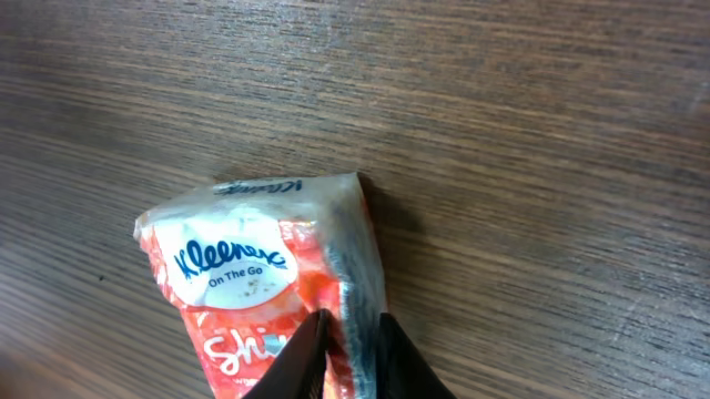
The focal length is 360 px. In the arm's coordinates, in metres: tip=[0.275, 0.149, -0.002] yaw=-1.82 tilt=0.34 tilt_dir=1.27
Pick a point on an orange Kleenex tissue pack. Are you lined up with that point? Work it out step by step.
Orange Kleenex tissue pack: pixel (260, 247)
Where the gripper would land: (350, 330)
Offset right in the image: about -0.018 m
Offset up in the image: about 0.027 m
Image right, in the arm's axes = (cos(yaw), sin(yaw)) = (cos(-1.82), sin(-1.82)) = (-0.247, -0.969)
Image up, in the arm's axes = (-sin(yaw), cos(yaw)) = (0.969, -0.247)
Move = offset right * image right + offset up * image up = -0.018 * (-0.247, -0.969) + 0.027 * (0.969, -0.247) = (0.031, 0.011) m
New position = tip + move = (0.275, 0.149) + (0.031, 0.011) = (0.306, 0.160) m
Length of the move = sqrt(0.031^2 + 0.011^2) = 0.033 m
Lined up (within 0.02 m)? 0.033 >= 0.02, so no
